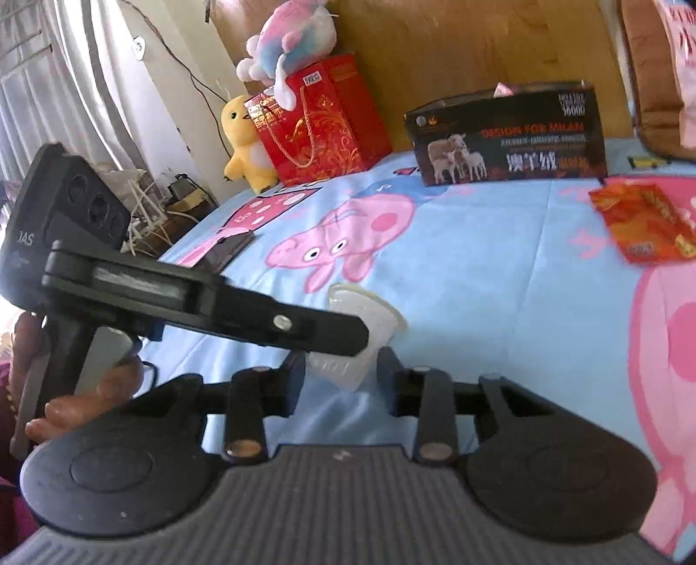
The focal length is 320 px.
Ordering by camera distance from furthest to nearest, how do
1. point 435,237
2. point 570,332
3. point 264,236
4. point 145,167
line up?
point 145,167 > point 264,236 > point 435,237 > point 570,332

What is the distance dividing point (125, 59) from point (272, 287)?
0.926 metres

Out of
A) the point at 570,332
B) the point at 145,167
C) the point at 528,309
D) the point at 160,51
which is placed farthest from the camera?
the point at 145,167

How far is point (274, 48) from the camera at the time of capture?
390 mm

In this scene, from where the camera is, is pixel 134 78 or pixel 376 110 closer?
pixel 376 110

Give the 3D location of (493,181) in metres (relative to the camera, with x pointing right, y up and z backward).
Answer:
(0.150, 0.097, -0.282)

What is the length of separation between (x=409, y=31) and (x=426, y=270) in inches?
16.42

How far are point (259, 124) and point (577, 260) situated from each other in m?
0.560

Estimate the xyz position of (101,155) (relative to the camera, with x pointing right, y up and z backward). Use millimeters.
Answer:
(-977, 512, -990)

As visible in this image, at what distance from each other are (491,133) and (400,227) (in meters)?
0.127

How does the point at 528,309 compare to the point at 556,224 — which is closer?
the point at 528,309

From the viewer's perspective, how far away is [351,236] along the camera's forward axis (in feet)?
0.973

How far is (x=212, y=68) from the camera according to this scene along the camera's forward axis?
673mm

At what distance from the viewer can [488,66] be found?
35.9 cm

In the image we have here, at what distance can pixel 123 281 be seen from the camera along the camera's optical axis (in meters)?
0.093

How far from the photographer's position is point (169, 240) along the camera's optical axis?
740 mm

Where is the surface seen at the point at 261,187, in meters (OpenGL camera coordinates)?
(-0.166, 0.197, -0.655)

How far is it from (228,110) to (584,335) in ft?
2.248

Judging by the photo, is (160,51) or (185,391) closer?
(185,391)

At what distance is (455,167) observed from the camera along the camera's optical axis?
29.9cm

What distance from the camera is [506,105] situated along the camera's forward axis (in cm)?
22.7

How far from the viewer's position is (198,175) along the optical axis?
0.779m

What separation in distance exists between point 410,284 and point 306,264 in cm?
11.7
